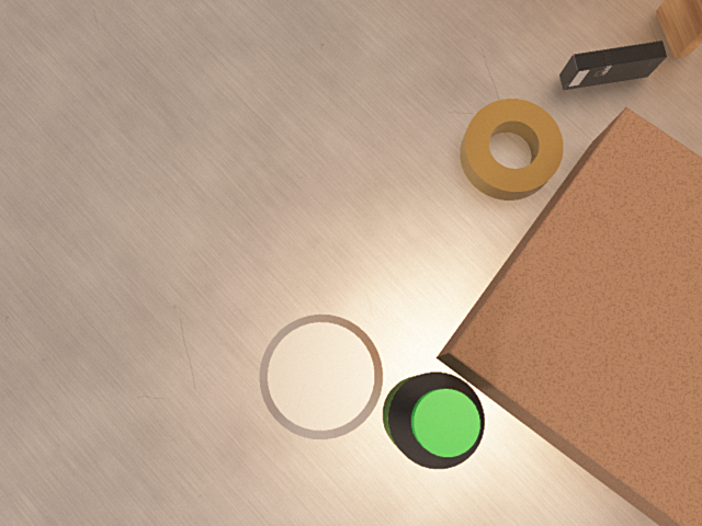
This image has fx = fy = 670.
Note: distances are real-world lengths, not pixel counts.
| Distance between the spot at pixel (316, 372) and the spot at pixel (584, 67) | 11 in |
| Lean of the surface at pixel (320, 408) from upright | 90° |
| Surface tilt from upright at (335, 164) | 90° |
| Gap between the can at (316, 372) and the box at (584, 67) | 9 in |
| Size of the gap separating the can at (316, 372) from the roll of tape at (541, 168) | 5 in |
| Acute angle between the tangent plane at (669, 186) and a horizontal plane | 0° |
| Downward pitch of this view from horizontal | 79° |
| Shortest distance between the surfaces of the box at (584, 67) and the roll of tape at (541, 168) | 1 in |
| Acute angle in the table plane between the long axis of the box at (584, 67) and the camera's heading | 80° |
